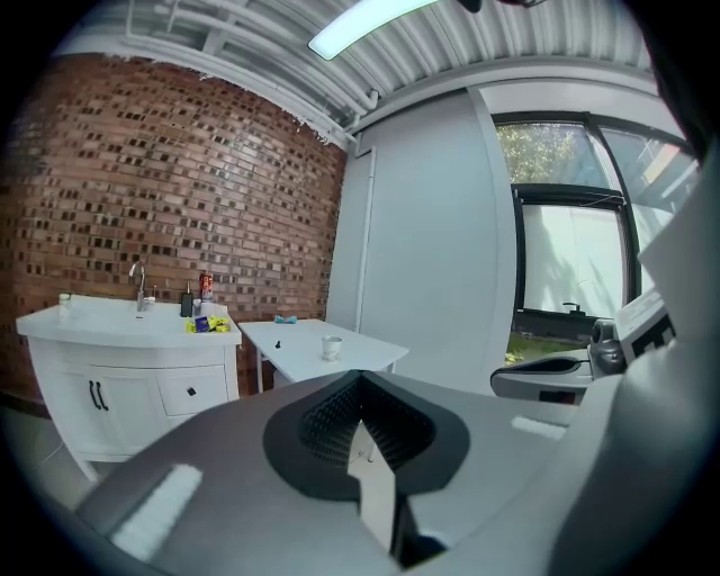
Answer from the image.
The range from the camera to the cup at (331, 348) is 57.9 cm.
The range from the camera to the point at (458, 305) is 84.9 cm.
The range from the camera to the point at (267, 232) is 109.2 cm.
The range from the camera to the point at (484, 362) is 72.2 cm.
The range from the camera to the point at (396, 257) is 113.0 cm.
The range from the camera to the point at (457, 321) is 84.5 cm.
